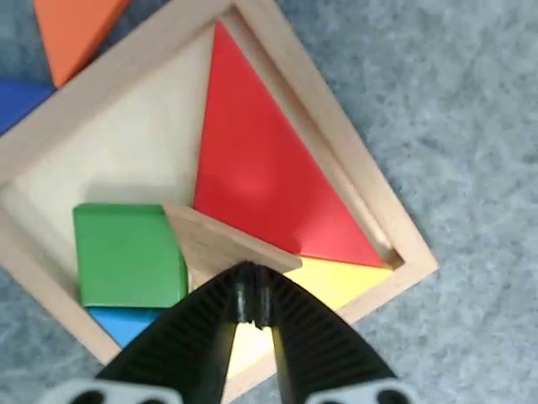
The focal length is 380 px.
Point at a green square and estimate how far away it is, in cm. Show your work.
Position in the image: (126, 253)
Opposite edges: (77, 255), (181, 255)
Size in pixels = 181 - 77 = 104 px
Actual size ≈ 3.3 cm
Depth = focal length · actual size / size in pixels = 380 · 3.3 / 104 = 12.1 cm
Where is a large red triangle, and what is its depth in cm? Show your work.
Position in the image: (260, 167)
Opposite edges: (201, 212), (303, 143)
Size in pixels = √((303 - 201)² + (212 - 143)²) = 123 px
Actual size ≈ 4.0 cm
Depth = focal length · actual size / size in pixels = 380 · 4.0 / 123 = 12.4 cm
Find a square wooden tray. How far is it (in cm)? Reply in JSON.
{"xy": [354, 164], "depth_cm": 12.5}
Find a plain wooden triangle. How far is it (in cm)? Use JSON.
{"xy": [218, 239], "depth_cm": 12.4}
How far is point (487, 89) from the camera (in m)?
0.129
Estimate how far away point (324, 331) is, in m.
0.093
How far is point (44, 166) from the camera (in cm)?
12.3
